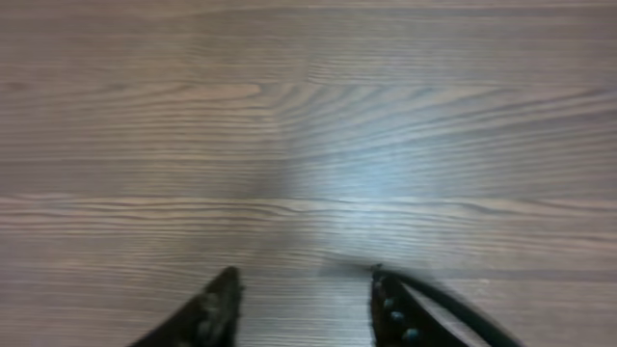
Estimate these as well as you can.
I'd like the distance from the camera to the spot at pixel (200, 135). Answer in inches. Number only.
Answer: 13.2
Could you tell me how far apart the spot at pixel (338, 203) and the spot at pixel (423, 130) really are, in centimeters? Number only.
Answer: 11.9
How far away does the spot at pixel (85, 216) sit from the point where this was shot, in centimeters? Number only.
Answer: 32.7
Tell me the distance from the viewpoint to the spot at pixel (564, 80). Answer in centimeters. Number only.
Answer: 33.6
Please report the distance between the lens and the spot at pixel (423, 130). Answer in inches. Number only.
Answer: 13.1
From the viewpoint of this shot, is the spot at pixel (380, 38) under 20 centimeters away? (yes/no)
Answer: no
